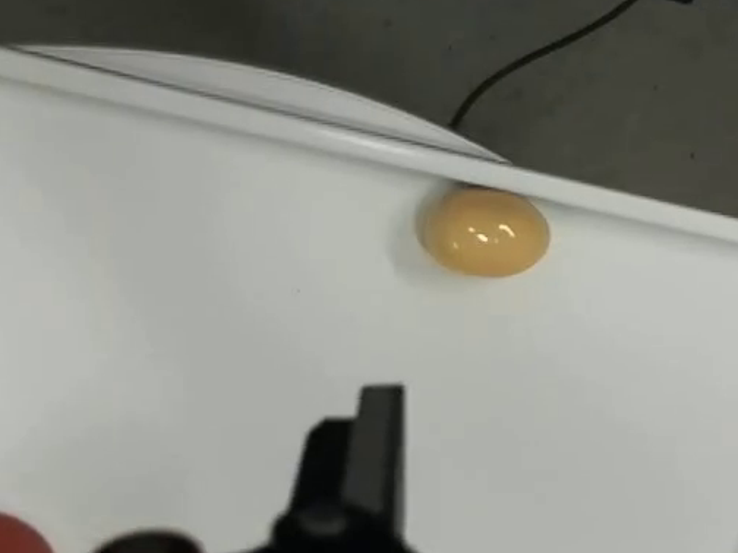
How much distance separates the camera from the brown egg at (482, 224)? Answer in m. 0.539 meters
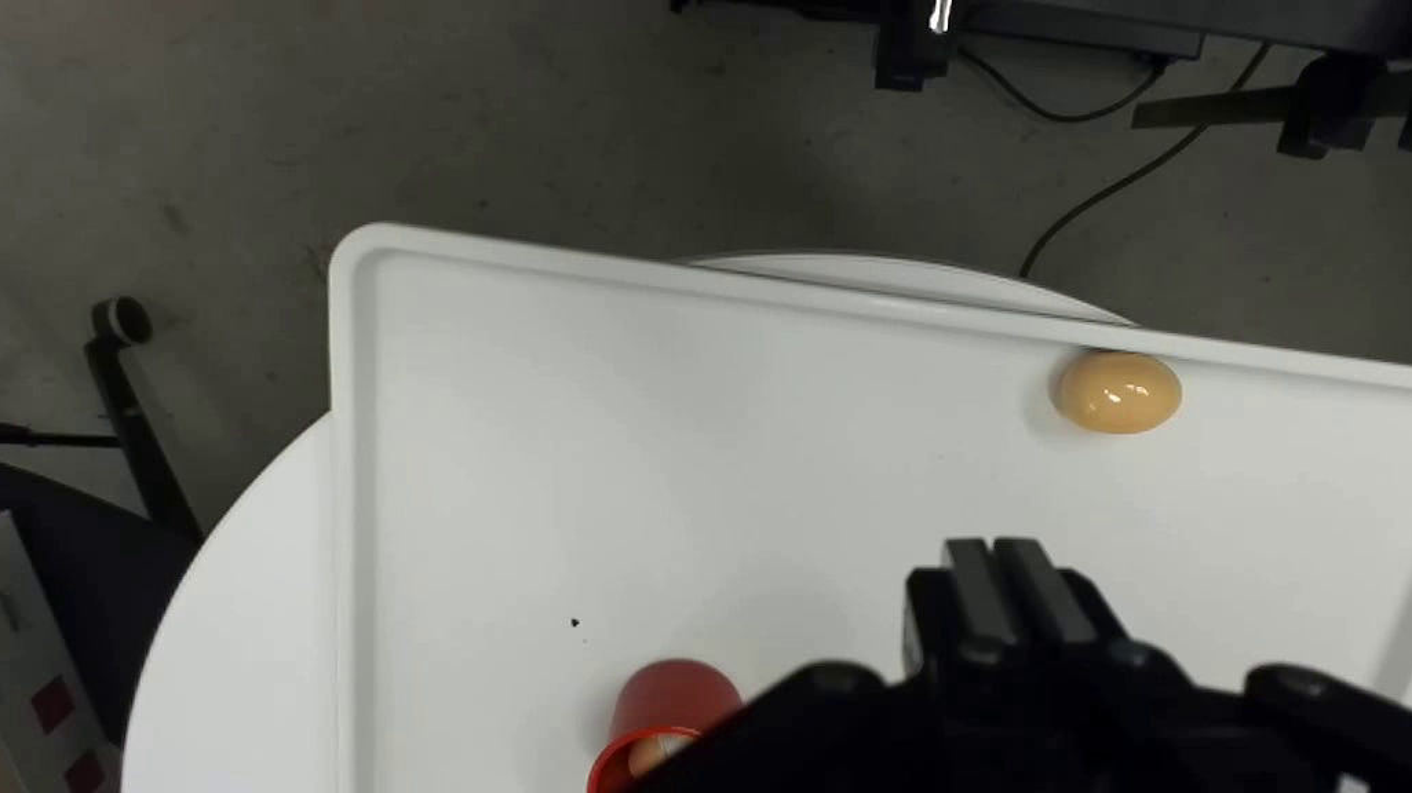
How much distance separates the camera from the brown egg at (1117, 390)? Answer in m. 0.545 meters
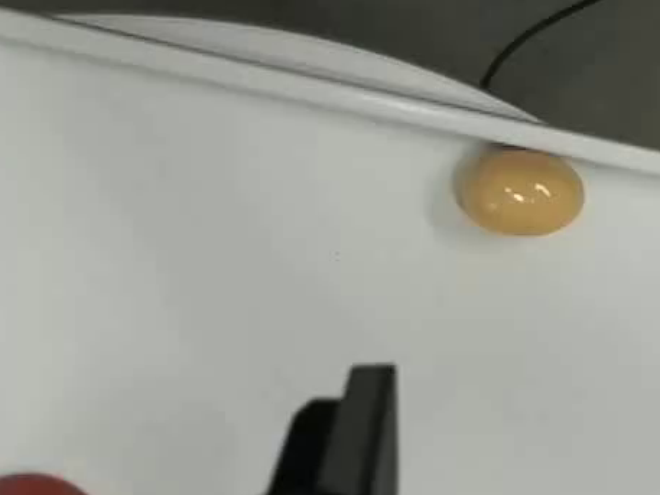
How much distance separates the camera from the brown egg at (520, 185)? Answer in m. 0.540 meters
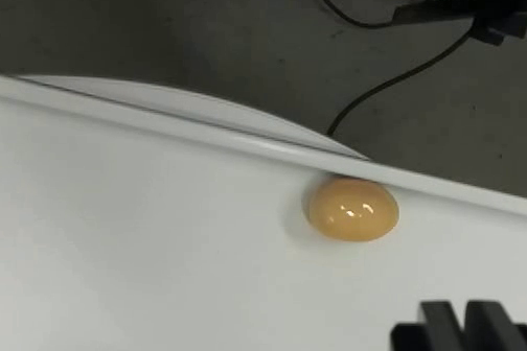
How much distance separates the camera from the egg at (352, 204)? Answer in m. 0.535 meters
